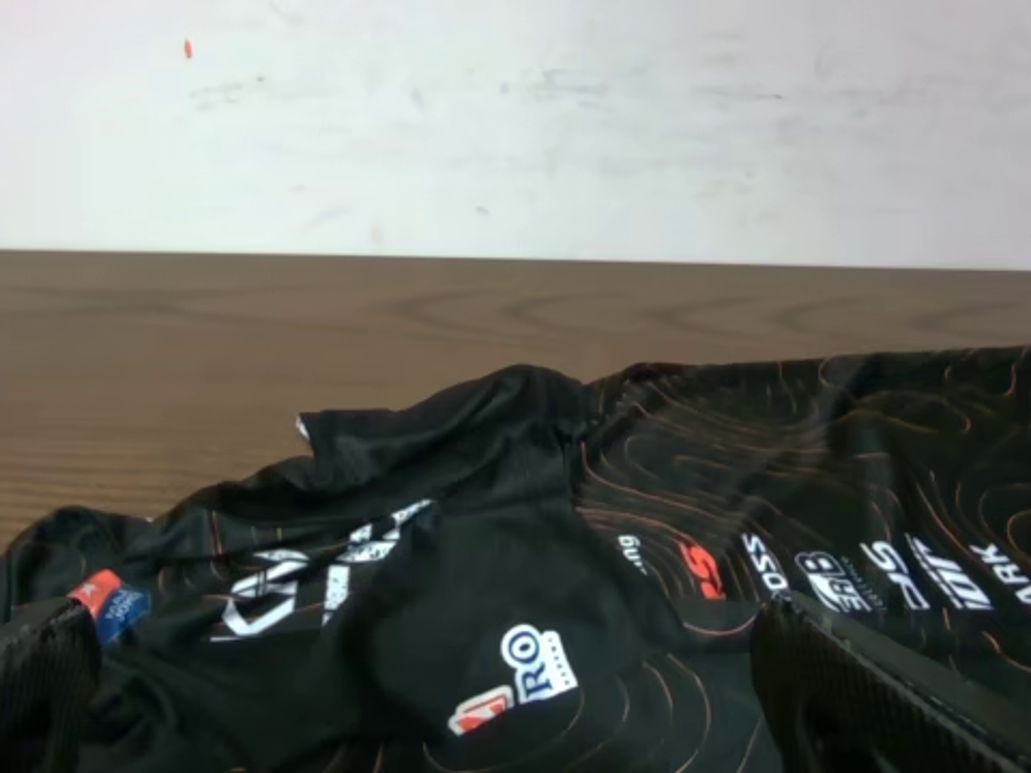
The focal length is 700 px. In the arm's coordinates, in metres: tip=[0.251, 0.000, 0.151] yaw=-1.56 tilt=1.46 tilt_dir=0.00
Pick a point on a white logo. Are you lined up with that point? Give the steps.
White logo: pixel (535, 655)
Spot straight below the gripper: below the picture
Offset right in the picture ≈ 0.049 m
Offset up in the picture ≈ 0.114 m
Picture right, in the arm's axes = (cos(yaw), sin(yaw)) = (cos(-1.56), sin(-1.56)) = (0.011, -1.000)
Picture up, in the arm's axes = (-sin(yaw), cos(yaw)) = (1.000, 0.011)
Move = offset right * picture right + offset up * picture up = 0.049 * (0.011, -1.000) + 0.114 * (1.000, 0.011) = (0.115, -0.048) m
Goal = tip + move = (0.251, 0.000) + (0.115, -0.048) = (0.366, -0.048) m
Distance to move = sqrt(0.115^2 + (-0.048)^2) = 0.125 m
Lined up (within 0.02 m)? 0.125 >= 0.02, so no
